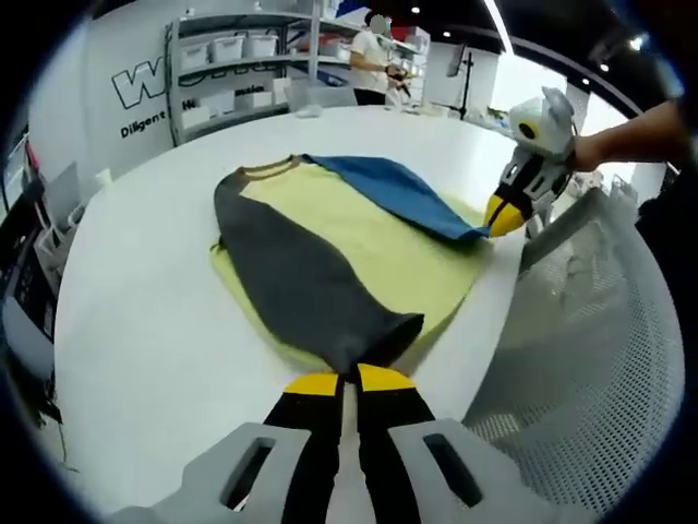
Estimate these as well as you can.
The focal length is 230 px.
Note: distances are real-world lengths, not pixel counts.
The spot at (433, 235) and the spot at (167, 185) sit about 58.6 centimetres from each other.
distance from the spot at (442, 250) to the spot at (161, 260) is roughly 37.0 centimetres
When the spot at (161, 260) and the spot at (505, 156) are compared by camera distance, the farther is the spot at (505, 156).
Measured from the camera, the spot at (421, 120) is 109.1 centimetres away.
